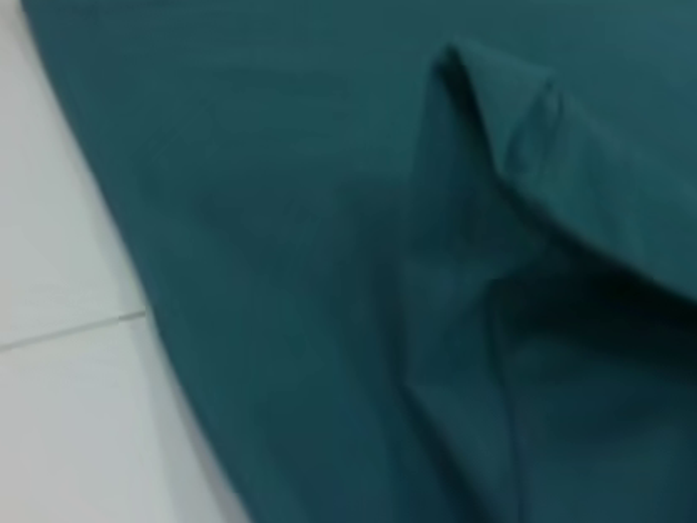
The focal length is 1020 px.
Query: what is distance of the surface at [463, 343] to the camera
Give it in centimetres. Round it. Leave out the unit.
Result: 29
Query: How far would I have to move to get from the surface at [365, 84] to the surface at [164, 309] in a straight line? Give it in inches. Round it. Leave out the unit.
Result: 6
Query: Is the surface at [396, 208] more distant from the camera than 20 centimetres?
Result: Yes
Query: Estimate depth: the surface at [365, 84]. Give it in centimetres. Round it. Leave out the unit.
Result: 40
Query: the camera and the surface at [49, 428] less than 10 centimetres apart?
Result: No
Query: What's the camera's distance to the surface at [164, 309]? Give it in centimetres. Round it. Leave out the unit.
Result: 30
